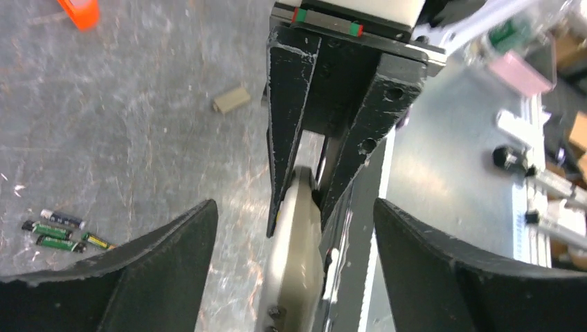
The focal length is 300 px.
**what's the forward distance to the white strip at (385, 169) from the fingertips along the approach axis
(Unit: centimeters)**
24.8 centimeters in the pointing direction.

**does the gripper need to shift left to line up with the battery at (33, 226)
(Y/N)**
Y.

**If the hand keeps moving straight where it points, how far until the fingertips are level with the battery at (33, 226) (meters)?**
0.067 meters.

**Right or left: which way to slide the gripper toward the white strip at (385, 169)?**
Right for the white strip at (385, 169).

